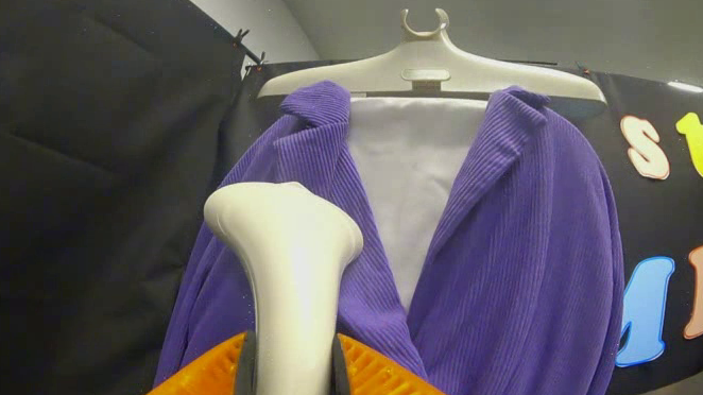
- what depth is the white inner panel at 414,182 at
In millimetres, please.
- Approx. 266 mm.
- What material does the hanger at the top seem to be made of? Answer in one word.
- Plastic
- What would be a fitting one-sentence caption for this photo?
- A gripper holds a pale handheld tool in front of a garment on a hanger.
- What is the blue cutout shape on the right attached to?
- The black backdrop
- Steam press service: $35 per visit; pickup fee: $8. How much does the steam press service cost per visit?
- $35 per visit
